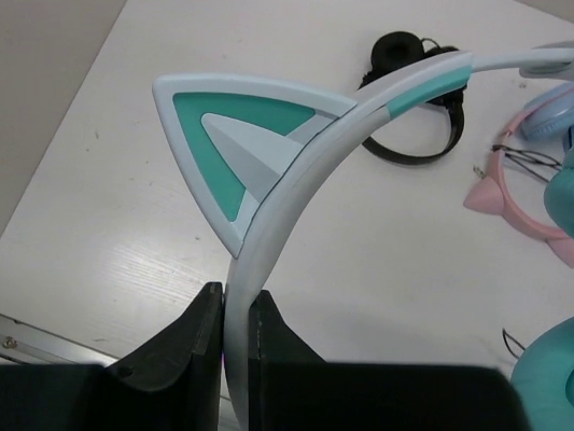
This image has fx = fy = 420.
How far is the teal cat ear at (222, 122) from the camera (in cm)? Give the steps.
True size ≈ 4.5 cm
Opposite edges: (163, 76), (284, 171)
Size in the image = sqrt((284 - 163)^2 + (171 - 76)^2) = 154 px
Depth = focal length * true size / size in the image = 420 * 4.5 / 154 = 12.3 cm
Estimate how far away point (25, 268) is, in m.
0.487
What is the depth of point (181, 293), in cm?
50.0
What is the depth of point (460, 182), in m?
0.570
